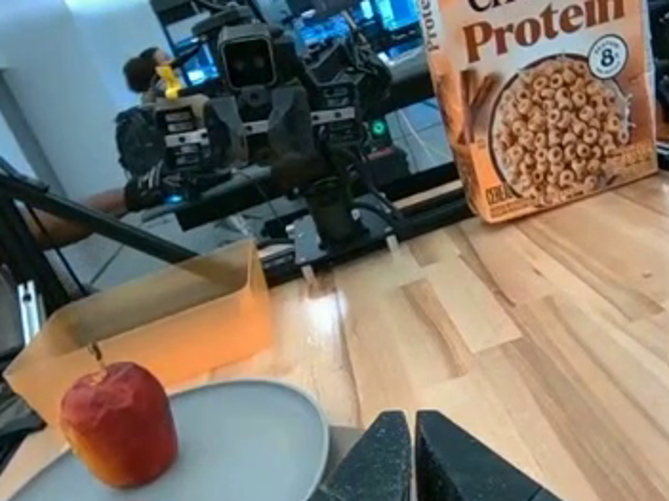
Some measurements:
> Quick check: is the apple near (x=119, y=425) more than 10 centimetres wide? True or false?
false
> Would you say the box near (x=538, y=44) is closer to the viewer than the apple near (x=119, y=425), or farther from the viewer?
farther
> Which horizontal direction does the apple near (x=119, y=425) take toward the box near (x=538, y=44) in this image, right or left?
right
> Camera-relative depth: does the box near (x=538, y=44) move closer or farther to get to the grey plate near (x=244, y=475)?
closer
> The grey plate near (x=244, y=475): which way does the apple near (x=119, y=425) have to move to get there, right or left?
right
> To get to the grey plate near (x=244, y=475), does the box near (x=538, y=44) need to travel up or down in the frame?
down
